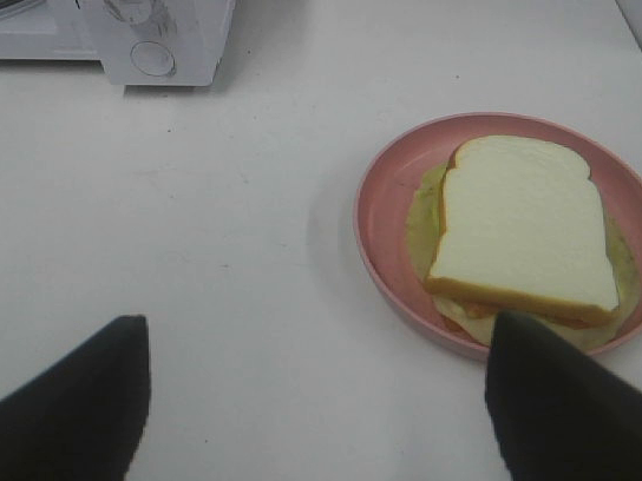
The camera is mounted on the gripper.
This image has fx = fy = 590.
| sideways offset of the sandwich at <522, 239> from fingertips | 13.0 cm to the right |
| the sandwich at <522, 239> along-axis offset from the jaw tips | 22.7 cm |
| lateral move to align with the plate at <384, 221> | 5.4 cm to the right |
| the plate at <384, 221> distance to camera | 43.2 cm |
